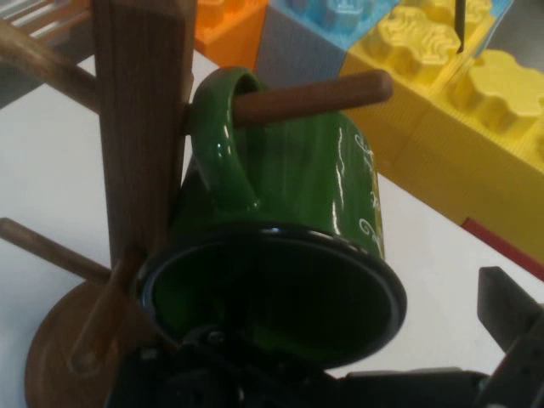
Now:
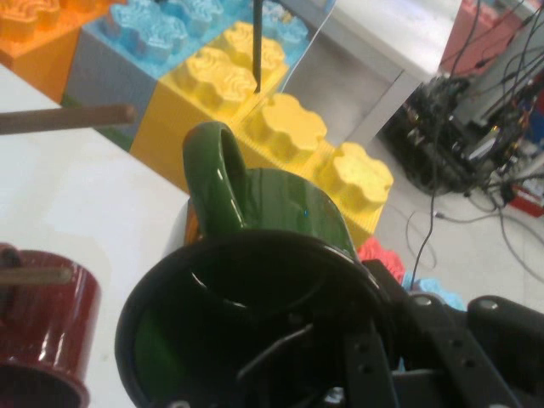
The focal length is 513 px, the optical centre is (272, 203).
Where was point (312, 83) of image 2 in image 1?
[512, 36]
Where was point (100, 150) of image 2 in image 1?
hidden
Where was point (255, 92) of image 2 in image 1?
[458, 52]
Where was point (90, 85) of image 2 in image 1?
[277, 64]
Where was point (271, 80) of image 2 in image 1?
[476, 35]
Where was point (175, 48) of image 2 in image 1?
[365, 13]
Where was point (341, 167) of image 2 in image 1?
out of view
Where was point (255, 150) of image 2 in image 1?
[460, 121]
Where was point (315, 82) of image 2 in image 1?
[516, 35]
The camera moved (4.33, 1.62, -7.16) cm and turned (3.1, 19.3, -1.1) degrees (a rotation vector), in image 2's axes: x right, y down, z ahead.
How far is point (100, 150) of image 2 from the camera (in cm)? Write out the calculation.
Same point in image 1: hidden, so can't triangulate
Depth ≈ 60.1 cm
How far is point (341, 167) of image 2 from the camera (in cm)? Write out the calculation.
Same point in image 1: out of view, so can't triangulate
Depth ≈ 93.7 cm
